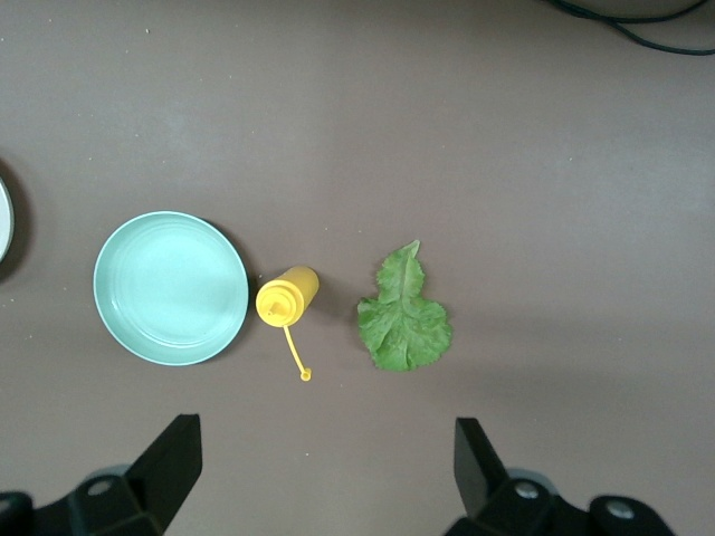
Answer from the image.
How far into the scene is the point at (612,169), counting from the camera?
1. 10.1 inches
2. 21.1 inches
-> 2
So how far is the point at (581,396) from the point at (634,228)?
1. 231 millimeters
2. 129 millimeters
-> 1
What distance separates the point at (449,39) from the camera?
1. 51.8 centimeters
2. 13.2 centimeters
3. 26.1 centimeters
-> 1
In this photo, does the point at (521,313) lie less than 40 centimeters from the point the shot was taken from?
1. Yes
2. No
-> 2
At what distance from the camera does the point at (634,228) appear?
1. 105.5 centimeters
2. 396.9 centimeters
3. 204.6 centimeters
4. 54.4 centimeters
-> 4
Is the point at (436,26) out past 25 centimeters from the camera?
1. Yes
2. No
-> 1
